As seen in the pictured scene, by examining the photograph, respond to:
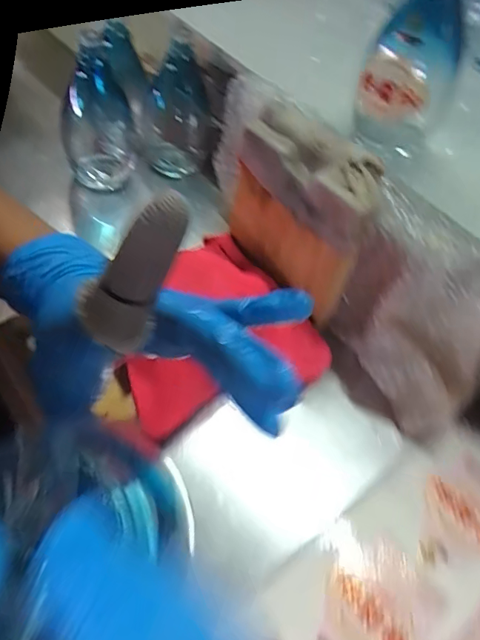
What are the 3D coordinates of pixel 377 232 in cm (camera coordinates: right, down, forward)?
(9.6, -6.1, 34.3)

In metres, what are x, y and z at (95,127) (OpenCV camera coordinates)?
(-0.171, -0.228, 0.580)

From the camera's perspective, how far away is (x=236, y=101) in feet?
1.520

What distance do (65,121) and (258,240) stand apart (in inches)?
9.76

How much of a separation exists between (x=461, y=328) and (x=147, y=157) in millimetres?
410

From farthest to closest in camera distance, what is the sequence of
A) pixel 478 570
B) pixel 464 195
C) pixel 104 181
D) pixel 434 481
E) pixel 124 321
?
pixel 464 195 > pixel 104 181 > pixel 434 481 > pixel 478 570 > pixel 124 321

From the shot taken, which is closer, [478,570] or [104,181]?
[478,570]

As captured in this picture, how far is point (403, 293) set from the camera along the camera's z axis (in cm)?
35.8

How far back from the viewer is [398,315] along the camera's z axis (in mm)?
369

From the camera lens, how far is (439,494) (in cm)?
34.8

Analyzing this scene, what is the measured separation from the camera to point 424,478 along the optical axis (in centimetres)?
35.3

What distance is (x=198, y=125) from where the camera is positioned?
0.570 metres

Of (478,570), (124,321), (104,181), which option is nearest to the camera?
(124,321)

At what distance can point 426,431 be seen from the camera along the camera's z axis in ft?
1.242

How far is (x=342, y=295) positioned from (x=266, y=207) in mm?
99

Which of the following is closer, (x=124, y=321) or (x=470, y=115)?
(x=124, y=321)

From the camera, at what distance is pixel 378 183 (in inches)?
14.29

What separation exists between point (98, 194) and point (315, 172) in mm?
282

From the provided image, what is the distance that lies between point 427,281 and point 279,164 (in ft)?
0.465

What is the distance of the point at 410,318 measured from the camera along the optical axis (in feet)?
1.191

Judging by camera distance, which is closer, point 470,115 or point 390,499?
point 390,499

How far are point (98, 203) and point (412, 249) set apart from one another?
0.357m

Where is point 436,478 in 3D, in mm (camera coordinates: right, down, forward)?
(142, 114, 354)
